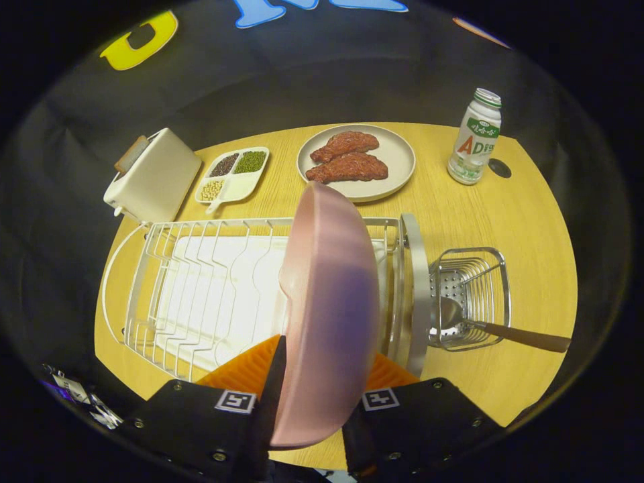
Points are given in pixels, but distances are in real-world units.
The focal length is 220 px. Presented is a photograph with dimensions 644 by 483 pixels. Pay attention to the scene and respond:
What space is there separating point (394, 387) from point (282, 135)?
1.767 ft

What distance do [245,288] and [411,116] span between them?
0.520 m

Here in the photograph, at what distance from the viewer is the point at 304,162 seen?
371mm

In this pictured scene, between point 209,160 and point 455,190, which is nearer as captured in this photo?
point 455,190

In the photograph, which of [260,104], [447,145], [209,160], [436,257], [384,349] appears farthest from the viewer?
[209,160]

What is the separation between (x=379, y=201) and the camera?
31.3cm

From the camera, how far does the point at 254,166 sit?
40.3cm

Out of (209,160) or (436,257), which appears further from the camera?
(209,160)

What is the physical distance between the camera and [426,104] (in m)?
0.349

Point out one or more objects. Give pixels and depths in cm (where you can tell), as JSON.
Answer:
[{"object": "dish rack", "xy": [194, 288], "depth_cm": 31.1}, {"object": "pink plate", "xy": [329, 308]}, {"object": "spoon", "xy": [496, 329]}, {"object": "basket", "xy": [469, 295], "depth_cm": 22.1}]

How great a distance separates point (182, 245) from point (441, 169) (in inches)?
19.31

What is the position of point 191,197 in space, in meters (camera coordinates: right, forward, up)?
(-0.298, 0.435, 0.120)

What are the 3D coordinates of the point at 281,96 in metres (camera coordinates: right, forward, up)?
(-0.085, 0.393, 0.386)

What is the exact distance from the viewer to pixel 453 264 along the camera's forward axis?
0.238 metres

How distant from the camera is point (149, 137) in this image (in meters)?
0.342

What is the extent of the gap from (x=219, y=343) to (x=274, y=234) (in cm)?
20.8

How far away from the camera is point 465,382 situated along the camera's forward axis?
0.559ft

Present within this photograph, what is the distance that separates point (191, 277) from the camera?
1.073 ft
